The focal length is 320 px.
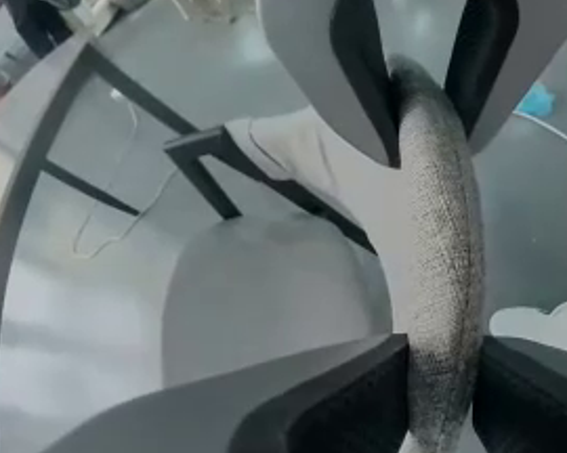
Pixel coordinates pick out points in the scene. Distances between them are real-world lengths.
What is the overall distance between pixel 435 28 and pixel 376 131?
64.25 inches

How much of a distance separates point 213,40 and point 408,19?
1.460 m

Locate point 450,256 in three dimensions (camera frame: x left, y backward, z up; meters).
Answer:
(-0.049, -0.088, -0.011)

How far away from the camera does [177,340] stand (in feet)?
2.126

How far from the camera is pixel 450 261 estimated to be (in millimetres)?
88

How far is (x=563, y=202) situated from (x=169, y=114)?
125.5cm

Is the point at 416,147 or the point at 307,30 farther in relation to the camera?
the point at 416,147

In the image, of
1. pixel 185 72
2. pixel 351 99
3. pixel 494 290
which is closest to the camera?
pixel 351 99

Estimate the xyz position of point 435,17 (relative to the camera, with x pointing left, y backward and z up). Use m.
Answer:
(-0.683, -1.281, 1.084)

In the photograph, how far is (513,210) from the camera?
2.593 ft

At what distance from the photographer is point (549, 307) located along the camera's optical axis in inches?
25.84

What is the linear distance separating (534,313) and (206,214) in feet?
4.243

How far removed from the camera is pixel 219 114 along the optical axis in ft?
5.888

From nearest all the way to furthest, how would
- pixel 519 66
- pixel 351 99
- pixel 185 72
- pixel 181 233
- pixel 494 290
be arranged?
pixel 519 66
pixel 351 99
pixel 494 290
pixel 181 233
pixel 185 72

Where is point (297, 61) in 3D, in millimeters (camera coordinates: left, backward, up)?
(-1, -83, 44)

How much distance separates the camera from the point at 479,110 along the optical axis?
0.261ft

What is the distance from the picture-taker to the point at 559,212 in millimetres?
707

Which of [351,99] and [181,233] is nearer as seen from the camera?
[351,99]

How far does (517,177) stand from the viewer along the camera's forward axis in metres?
0.813

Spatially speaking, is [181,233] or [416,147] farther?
[181,233]

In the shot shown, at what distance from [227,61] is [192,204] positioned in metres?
1.027

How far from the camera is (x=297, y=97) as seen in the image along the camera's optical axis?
5.129 feet

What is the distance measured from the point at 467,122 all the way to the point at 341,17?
0.052 m
